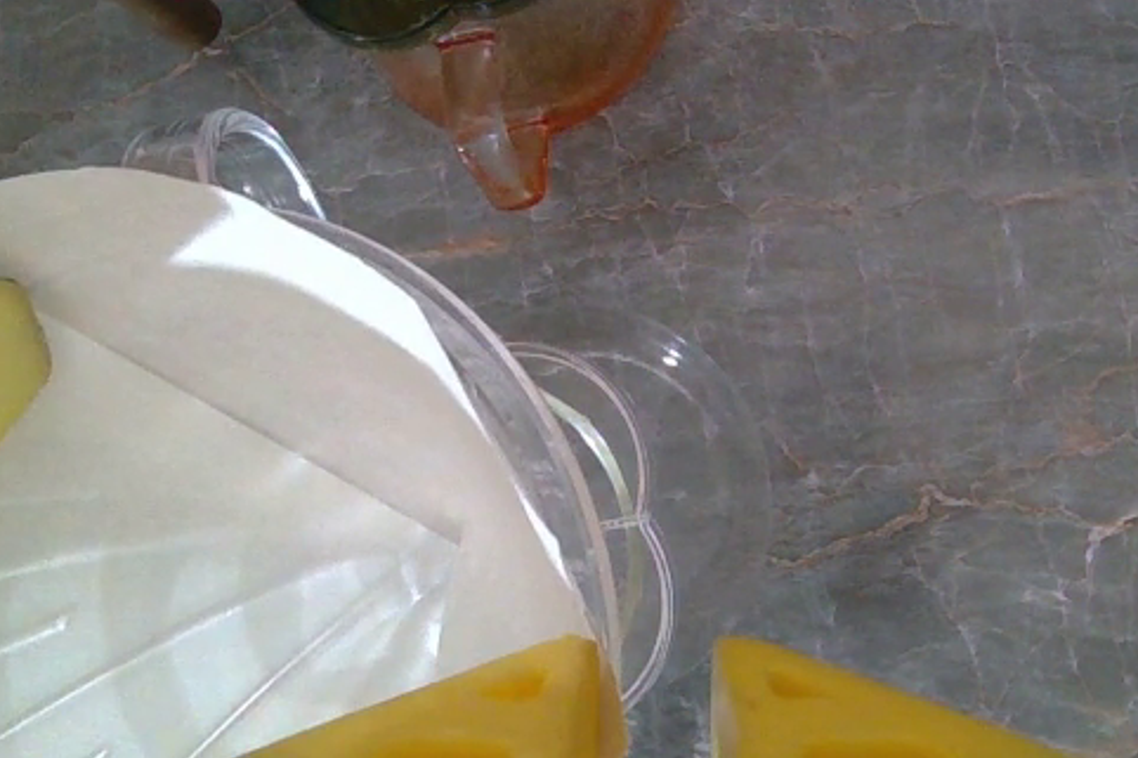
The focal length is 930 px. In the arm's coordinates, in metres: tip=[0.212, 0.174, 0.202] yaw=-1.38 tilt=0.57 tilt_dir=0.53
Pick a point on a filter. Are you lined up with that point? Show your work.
Filter: pixel (199, 414)
Spot straight below the gripper: (791, 502)
Error right in the image ≈ -0.073 m
Error up in the image ≈ 0.027 m
Image right, in the arm's axes = (cos(yaw), sin(yaw)) = (cos(-1.38), sin(-1.38)) = (0.190, -0.982)
Image up, in the arm's axes = (-sin(yaw), cos(yaw)) = (0.982, 0.190)
Move = error right × image right + error up × image up = -0.073 × (0.190, -0.982) + 0.027 × (0.982, 0.190) = (0.013, 0.077) m
Goal = tip + move = (0.212, 0.174) + (0.013, 0.077) = (0.225, 0.251) m
Length of the move = √(0.013² + 0.077²) = 0.078 m
Lined up (within 0.02 m)? 0.078 ≥ 0.02, so no
